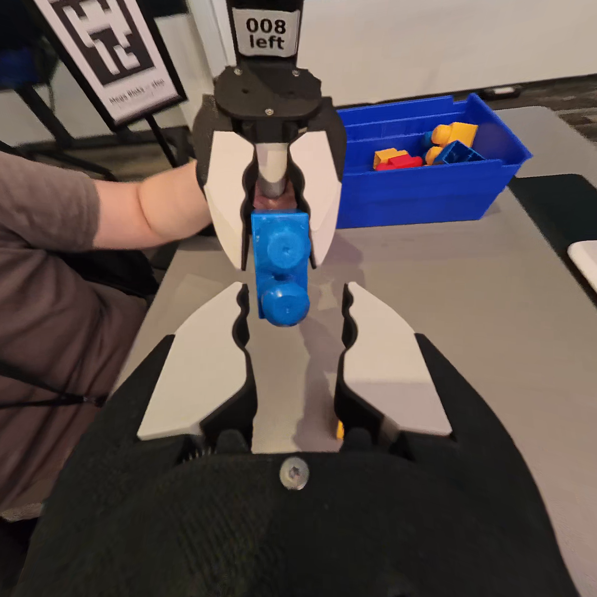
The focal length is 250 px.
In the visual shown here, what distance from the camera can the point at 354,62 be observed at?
217.5 cm

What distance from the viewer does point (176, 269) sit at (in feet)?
1.388

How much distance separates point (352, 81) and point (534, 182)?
2.563 meters

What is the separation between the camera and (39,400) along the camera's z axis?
0.955ft

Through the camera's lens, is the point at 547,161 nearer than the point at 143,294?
Yes

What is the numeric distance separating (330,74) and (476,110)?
8.210 feet

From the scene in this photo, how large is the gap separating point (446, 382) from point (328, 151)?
0.494 feet

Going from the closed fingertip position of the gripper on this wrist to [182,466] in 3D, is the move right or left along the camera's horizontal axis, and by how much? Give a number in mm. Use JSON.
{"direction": "left", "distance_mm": 22}

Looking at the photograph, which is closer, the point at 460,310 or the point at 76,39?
the point at 460,310

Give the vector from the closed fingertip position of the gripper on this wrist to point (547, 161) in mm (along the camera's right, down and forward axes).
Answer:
(451, -240, 307)

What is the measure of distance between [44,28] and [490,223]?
39.06 inches

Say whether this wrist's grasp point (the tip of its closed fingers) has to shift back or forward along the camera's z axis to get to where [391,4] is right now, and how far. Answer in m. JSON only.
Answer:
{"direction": "forward", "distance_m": 1.755}

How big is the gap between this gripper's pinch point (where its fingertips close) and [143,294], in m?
0.642

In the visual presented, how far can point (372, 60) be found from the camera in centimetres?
215.7

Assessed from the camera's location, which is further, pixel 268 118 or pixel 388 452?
pixel 268 118

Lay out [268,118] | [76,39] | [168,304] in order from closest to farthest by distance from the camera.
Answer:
[268,118]
[168,304]
[76,39]

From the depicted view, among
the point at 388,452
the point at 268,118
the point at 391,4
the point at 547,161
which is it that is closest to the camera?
the point at 388,452

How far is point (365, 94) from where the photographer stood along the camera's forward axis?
2348 millimetres

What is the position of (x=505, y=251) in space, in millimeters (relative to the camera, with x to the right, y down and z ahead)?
(291, -66, 352)

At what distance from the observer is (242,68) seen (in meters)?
0.172

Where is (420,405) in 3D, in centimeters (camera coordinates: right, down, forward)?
(3.3, 2.9, 6.7)

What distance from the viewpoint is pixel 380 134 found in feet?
1.550

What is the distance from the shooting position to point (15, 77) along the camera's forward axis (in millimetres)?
1102

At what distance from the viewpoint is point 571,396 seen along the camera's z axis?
243 mm

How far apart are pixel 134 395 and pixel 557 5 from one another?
3.443 m

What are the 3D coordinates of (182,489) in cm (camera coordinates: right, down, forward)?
(-2.2, 3.6, 4.8)

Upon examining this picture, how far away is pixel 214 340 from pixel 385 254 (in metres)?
0.343
